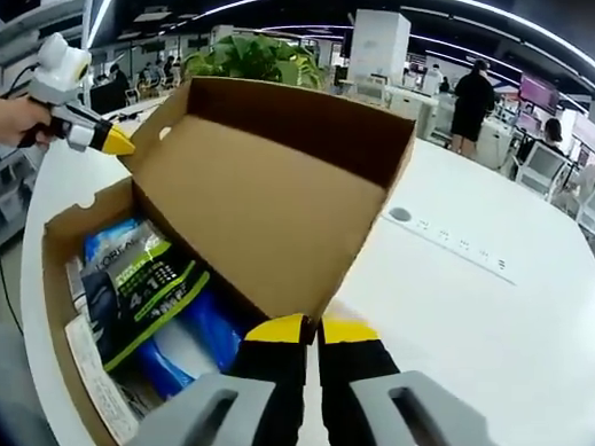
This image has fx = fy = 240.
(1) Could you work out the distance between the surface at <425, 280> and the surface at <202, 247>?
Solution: I'd say 27.0 centimeters.
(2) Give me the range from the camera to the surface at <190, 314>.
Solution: The camera is 15.4 centimeters from the surface at <190, 314>.
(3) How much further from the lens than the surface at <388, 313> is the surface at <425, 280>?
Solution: Depth difference is 3.8 centimeters.
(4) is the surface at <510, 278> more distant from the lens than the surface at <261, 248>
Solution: Yes
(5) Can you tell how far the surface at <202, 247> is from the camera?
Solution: 18.3 centimeters, roughly.
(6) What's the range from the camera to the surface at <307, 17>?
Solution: It's about 454.5 centimeters away.
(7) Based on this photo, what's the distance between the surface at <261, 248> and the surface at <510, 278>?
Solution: About 39.6 centimeters.
